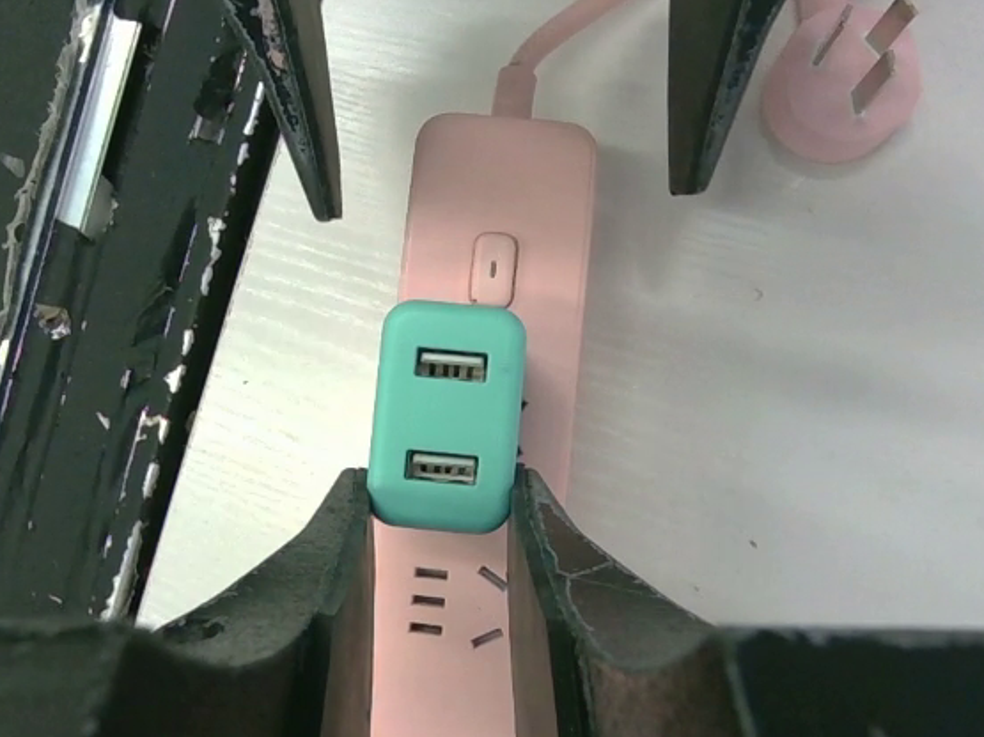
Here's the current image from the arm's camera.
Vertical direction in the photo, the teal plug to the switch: up.
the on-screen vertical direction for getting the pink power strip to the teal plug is down
